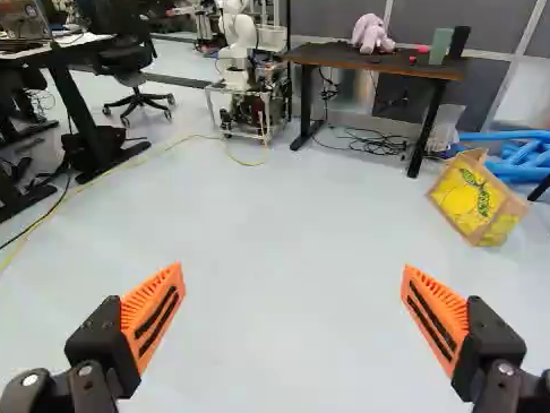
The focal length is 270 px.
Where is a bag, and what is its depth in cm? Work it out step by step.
Location: (478, 200)
Opposite edges: (446, 164), (508, 233)
Size in pixels = √((508 − 446)² + (233 − 164)²) = 93 px
True size ≈ 45.3 cm
Depth = focal length × true size / size in pixels = 270 × 45.3 / 93 = 131.5 cm
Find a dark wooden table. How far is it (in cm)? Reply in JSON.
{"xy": [358, 57], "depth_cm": 160.4}
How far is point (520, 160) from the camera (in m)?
1.698
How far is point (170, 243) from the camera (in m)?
1.335
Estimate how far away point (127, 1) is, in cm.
192.2
